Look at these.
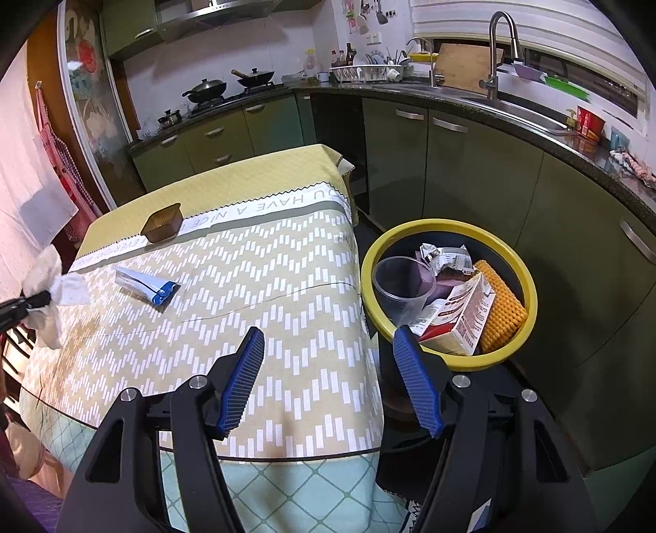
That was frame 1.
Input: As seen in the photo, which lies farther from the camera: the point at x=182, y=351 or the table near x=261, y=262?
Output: Comparing the table near x=261, y=262 and the point at x=182, y=351, the more distant object is the table near x=261, y=262.
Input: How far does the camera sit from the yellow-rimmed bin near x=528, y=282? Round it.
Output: The distance between the lens and the yellow-rimmed bin near x=528, y=282 is 25 cm.
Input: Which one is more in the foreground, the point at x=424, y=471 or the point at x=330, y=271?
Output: Comparing the point at x=424, y=471 with the point at x=330, y=271, the nearer to the camera is the point at x=330, y=271.
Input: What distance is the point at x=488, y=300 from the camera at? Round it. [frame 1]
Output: The point at x=488, y=300 appears at a camera distance of 26 cm.
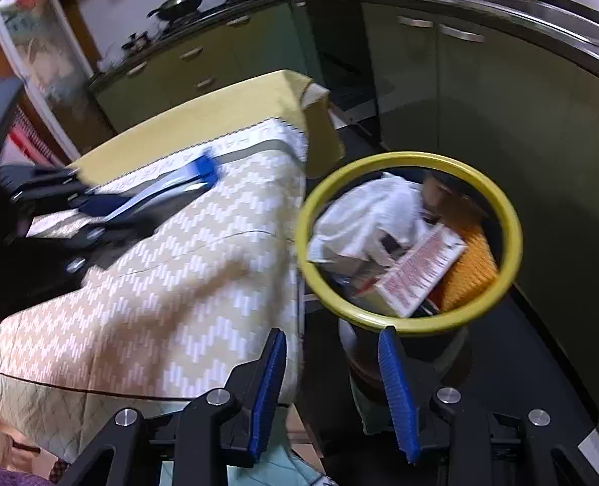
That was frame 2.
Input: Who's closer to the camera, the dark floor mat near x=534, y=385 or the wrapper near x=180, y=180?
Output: Of the dark floor mat near x=534, y=385 and the wrapper near x=180, y=180, the shallower in depth is the wrapper.
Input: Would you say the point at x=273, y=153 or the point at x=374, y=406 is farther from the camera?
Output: Of the point at x=273, y=153 and the point at x=374, y=406, the camera is farther from the point at x=374, y=406.
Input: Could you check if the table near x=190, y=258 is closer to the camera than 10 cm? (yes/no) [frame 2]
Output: No.
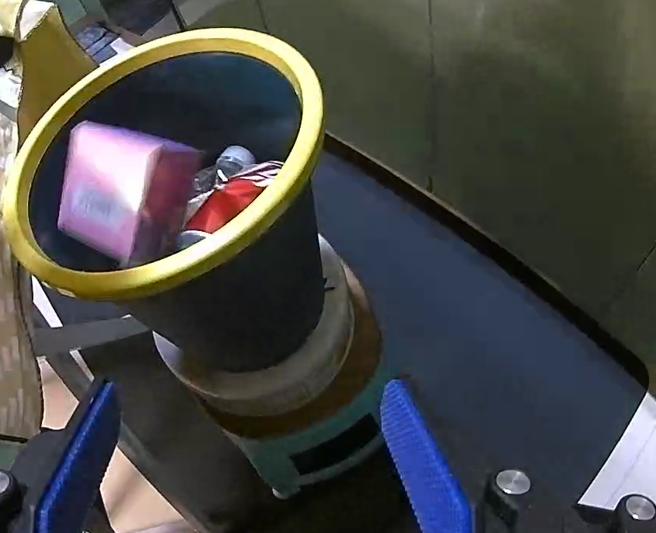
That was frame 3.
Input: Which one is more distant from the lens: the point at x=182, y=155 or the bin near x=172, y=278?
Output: Of the two, the point at x=182, y=155 and the bin near x=172, y=278, the farther is the point at x=182, y=155.
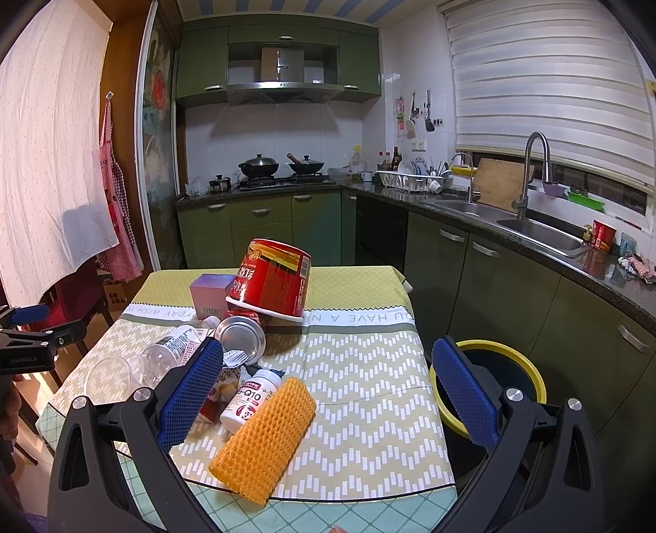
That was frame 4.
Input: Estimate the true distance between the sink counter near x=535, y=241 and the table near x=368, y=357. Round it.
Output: A string stretched from the sink counter near x=535, y=241 to the table near x=368, y=357 would measure 66 cm.
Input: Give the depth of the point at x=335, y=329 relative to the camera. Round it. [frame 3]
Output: The point at x=335, y=329 sits 50 cm from the camera.
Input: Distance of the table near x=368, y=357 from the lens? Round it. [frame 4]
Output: The table near x=368, y=357 sits 32 cm from the camera.
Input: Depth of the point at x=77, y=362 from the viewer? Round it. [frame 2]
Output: Measured from the camera, the point at x=77, y=362 is 25 cm away.
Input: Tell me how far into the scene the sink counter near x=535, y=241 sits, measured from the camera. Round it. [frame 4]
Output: The distance from the camera to the sink counter near x=535, y=241 comes out to 59 cm.
